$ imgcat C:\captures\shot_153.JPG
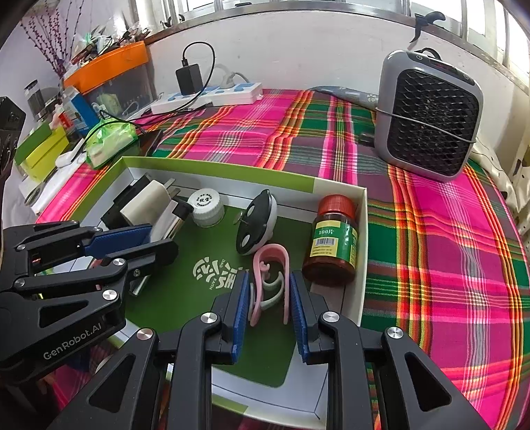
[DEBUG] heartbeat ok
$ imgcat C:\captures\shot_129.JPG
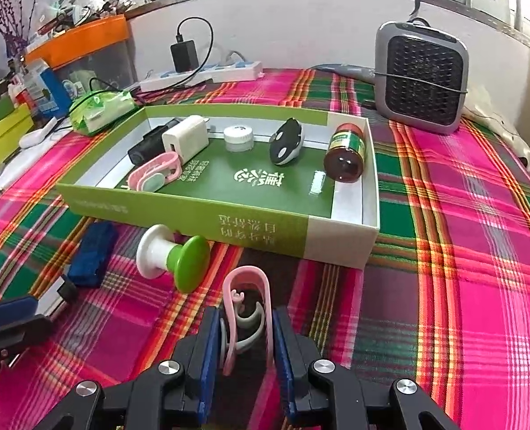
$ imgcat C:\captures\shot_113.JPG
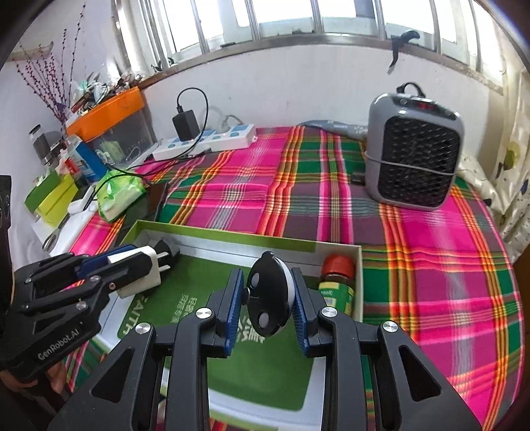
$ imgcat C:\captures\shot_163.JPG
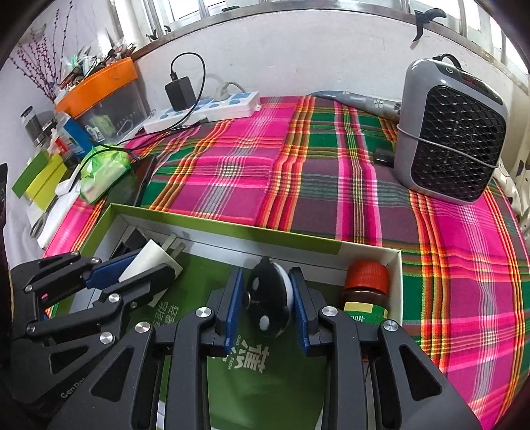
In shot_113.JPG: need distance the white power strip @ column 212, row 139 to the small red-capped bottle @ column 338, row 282 37.2 cm
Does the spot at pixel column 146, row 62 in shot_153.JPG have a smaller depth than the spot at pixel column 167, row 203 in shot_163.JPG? no
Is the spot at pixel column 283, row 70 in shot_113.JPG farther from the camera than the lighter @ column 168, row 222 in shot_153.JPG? yes
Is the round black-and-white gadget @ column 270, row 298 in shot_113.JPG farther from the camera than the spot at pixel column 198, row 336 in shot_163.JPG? yes
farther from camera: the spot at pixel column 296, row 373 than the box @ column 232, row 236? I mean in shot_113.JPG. no
